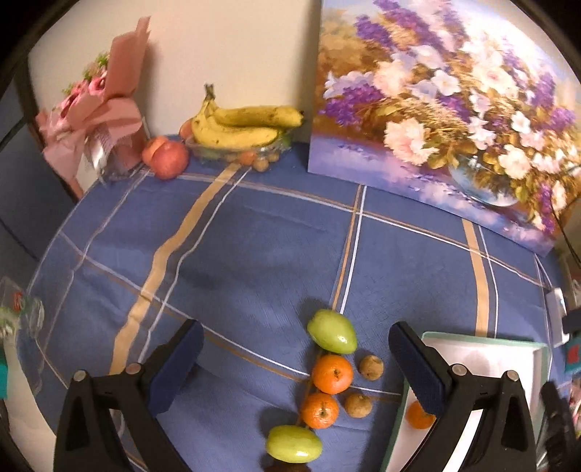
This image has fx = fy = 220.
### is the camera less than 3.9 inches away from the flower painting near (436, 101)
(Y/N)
N.

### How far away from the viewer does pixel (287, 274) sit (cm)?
Roughly 25.7 centimetres from the viewpoint.

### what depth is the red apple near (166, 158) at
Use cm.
About 32.7 centimetres from the camera.

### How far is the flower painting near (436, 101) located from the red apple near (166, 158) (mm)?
Close to 448 millimetres.

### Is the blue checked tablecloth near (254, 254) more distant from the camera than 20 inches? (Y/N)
N.

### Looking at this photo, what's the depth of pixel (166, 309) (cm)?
23.1 centimetres, roughly.

